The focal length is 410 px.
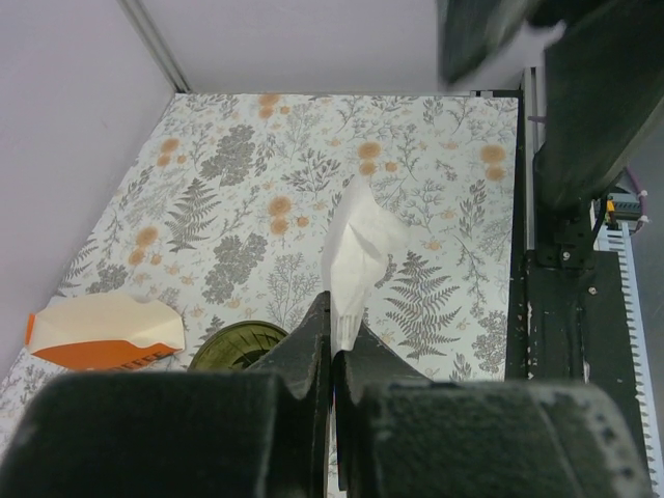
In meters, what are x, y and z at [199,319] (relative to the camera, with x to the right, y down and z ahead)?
(-0.205, 0.102, 0.599)

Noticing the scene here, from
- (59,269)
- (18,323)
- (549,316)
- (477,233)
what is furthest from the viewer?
(59,269)

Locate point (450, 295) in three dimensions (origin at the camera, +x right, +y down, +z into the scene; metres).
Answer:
(0.152, 0.061, 0.548)

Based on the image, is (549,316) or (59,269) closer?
(549,316)

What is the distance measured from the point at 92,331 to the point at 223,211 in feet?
0.915

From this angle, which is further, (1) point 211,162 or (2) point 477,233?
(1) point 211,162

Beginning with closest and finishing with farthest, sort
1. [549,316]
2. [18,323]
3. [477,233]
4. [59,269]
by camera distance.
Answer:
[549,316], [477,233], [18,323], [59,269]

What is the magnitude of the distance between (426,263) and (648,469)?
0.326 m

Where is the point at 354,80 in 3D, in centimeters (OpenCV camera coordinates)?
(3.3, -34.4, 82.2)

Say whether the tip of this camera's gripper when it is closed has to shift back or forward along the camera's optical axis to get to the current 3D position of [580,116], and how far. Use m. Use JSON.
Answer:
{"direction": "back", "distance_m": 0.042}

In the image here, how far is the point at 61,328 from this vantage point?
486 millimetres

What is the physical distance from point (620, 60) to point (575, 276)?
1.598 ft

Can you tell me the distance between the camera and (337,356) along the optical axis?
9.3 centimetres

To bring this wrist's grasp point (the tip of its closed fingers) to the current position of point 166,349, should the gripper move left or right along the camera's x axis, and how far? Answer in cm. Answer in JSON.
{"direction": "left", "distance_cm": 23.2}

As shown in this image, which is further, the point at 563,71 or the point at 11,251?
the point at 11,251

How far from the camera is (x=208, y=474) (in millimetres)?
29

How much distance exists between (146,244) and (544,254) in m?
0.620

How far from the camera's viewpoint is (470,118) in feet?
2.297

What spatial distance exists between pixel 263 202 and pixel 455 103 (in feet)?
1.265

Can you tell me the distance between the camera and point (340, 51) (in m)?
0.774

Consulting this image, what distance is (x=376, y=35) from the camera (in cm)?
73.3

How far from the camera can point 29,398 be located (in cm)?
58.5

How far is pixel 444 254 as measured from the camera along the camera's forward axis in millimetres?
579

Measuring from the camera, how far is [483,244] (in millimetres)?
576

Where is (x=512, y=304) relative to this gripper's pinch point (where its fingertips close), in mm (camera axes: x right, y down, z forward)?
(232, 52, 387)

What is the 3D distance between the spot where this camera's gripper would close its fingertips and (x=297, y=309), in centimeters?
43.8
